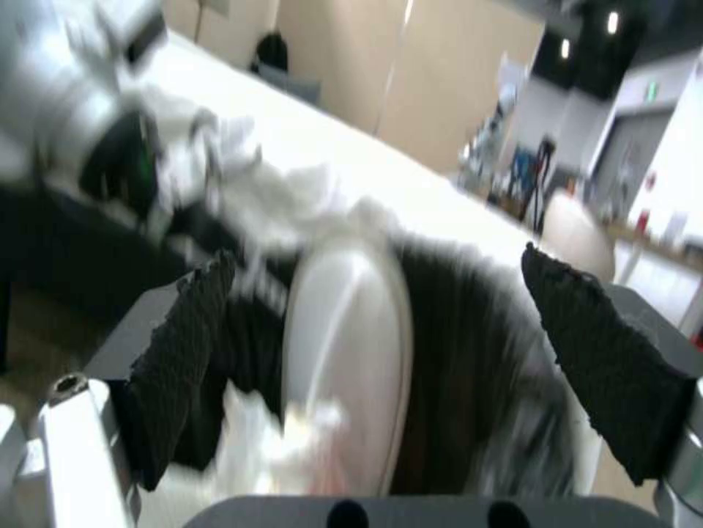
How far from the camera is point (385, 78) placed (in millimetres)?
3215

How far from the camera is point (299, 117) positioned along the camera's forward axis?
0.652 meters

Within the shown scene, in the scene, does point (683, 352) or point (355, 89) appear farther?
point (355, 89)

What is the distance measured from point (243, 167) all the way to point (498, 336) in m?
0.434

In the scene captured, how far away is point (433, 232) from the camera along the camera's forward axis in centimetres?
56.4

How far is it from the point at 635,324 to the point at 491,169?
3.199 meters

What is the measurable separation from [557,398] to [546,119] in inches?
209.90

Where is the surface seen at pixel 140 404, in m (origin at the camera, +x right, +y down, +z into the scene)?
(-0.044, 0.022, 0.073)

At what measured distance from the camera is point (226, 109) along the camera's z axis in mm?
564

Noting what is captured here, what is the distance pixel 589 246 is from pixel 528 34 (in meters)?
1.532

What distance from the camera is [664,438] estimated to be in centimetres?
7.3

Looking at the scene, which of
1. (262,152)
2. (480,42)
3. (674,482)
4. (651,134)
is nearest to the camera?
(674,482)

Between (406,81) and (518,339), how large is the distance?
9.813ft

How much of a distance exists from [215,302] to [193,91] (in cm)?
54.4

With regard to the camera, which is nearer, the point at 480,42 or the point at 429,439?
the point at 429,439

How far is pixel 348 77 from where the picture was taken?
3237mm

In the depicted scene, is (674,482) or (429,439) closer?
(674,482)

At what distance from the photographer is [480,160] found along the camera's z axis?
9.985 ft

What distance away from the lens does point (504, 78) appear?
10.362 feet

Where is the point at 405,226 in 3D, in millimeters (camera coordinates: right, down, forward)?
(83, -41, 558)

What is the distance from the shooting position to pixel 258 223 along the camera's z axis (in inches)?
21.86

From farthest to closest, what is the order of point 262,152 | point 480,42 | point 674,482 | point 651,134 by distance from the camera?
point 651,134 > point 480,42 > point 262,152 > point 674,482

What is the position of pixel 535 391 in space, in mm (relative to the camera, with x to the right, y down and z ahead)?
(274, 147, 530)
